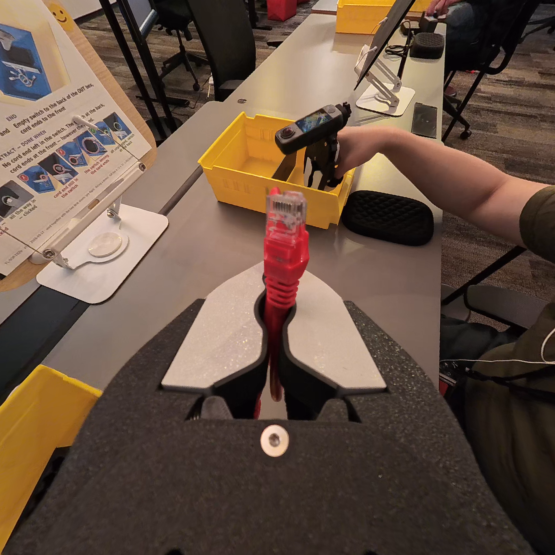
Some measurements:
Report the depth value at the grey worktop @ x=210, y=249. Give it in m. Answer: 0.473 metres
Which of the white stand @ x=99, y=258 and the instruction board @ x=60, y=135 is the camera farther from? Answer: The white stand
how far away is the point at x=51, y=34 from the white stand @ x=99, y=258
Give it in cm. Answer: 31.8 centimetres
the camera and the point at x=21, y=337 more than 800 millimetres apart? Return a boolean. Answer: False
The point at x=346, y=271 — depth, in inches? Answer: 17.4 inches
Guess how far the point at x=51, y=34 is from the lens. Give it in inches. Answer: 11.4 inches
